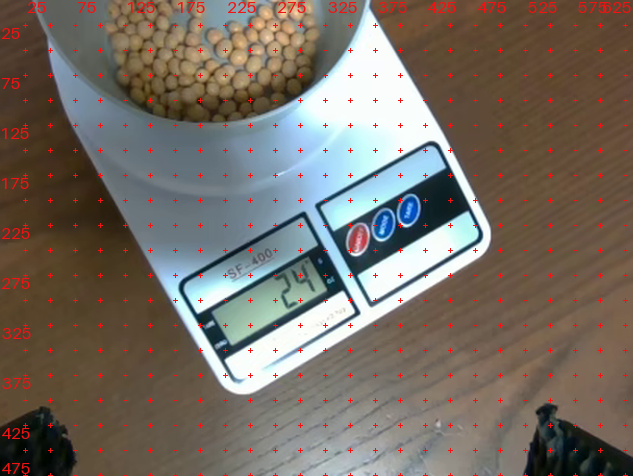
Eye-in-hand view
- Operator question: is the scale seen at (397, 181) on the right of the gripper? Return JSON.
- {"answer": true}
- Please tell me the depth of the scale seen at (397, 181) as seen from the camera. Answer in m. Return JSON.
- {"answer_m": 0.236}
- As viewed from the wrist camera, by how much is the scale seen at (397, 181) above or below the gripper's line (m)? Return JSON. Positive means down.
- {"down_m": -0.008}
